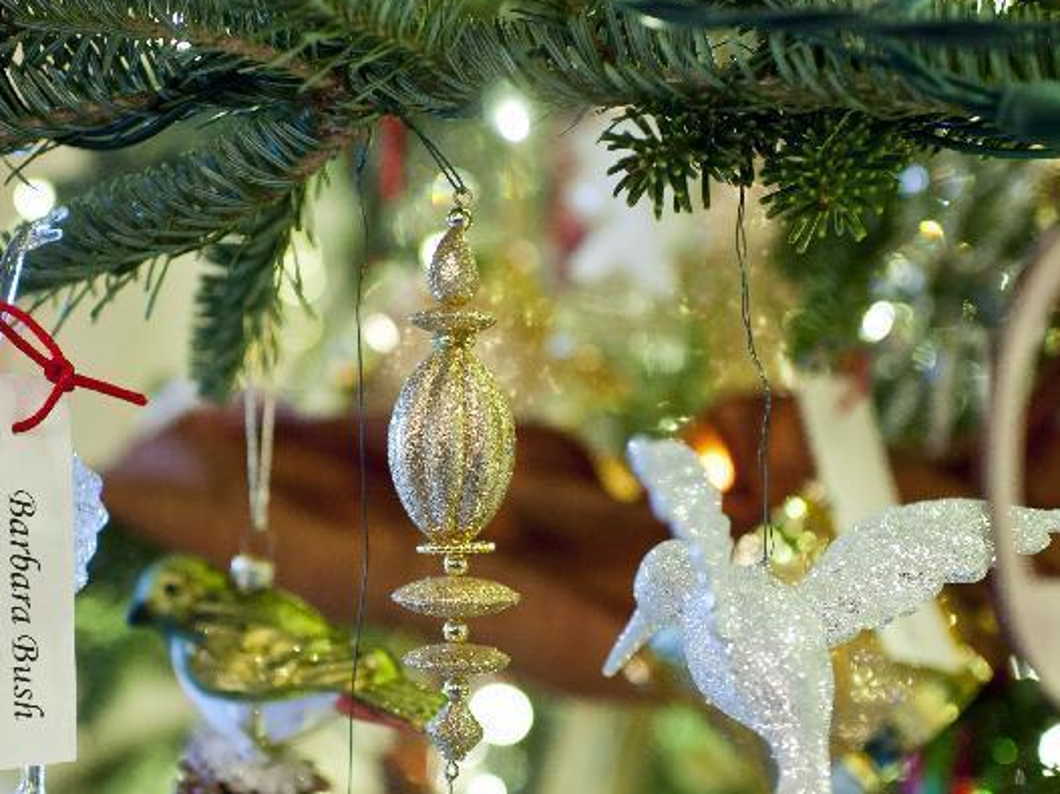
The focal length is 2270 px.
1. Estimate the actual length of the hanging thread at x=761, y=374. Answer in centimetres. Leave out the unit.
7.2
